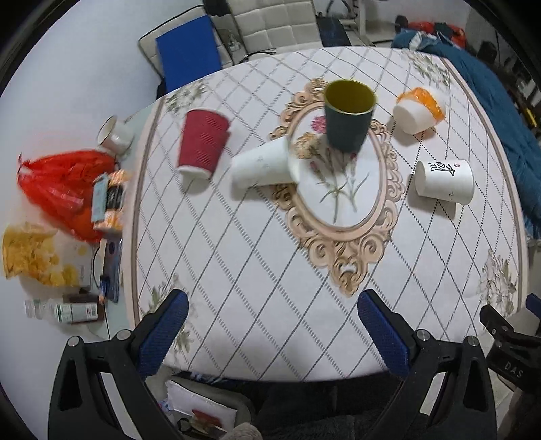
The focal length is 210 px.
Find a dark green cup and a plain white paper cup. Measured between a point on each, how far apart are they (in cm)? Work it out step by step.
Dark green cup: pixel (348, 115), depth ~ 21.7 cm
Plain white paper cup: pixel (265, 164), depth ~ 27.7 cm
Offset across the image ~ 11.6 cm
Depth offset = 27.7 - 21.7 = 6.0 cm
Distance = sqrt(offset across the image**2 + depth offset**2) = sqrt(11.6**2 + 6.0**2) = 13.1 cm
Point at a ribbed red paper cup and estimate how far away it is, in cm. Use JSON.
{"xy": [202, 144], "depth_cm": 31.4}
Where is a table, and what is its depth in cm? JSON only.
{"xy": [271, 278], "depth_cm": 31.2}
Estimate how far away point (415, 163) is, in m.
0.284
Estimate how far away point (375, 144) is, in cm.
30.7
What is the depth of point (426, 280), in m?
0.251
